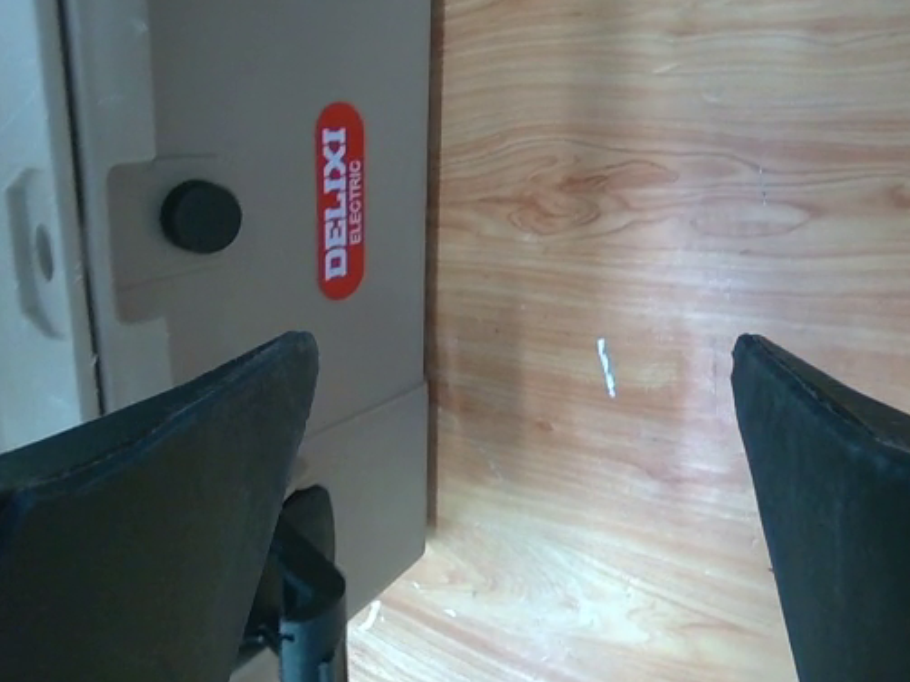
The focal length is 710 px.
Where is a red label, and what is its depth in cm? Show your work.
Position in the image: (342, 250)
Edges: (340, 104), (340, 299)
Size in the image = 299 - 104 = 195 px
Physical size: about 7.9 cm
Distance = focal length * physical size / size in the image = 710 * 7.9 / 195 = 28.8 cm
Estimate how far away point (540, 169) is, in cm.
30.6
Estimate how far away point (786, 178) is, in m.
0.25
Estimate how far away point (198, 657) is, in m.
0.10
